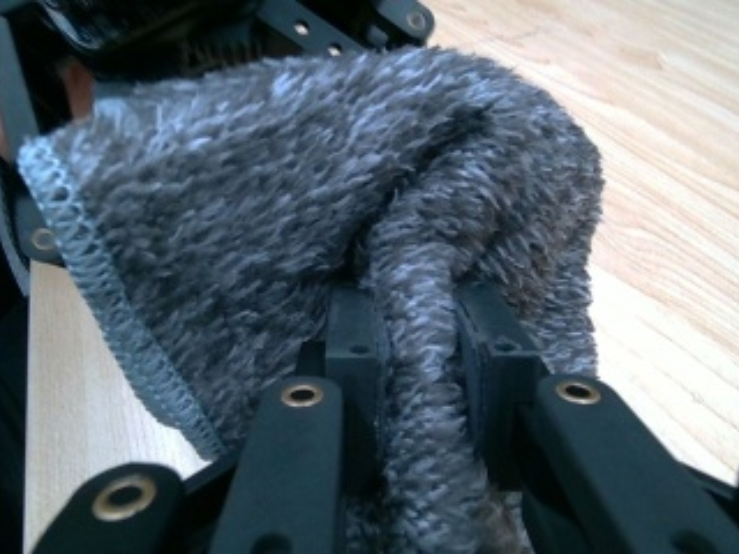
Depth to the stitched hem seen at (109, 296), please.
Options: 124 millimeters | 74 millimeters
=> 74 millimeters
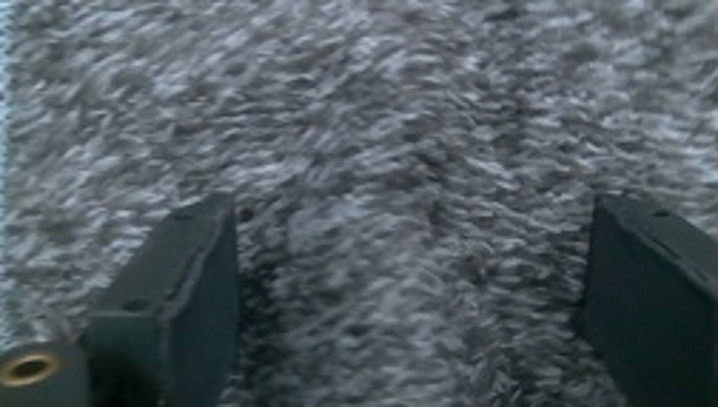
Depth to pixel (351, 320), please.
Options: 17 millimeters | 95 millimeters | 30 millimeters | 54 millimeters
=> 95 millimeters
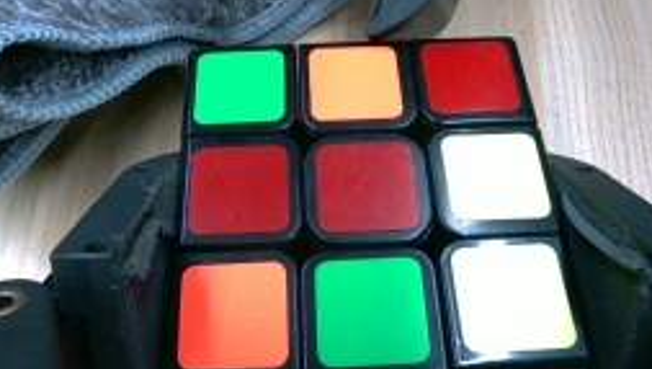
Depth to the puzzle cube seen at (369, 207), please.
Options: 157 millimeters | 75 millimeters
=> 75 millimeters
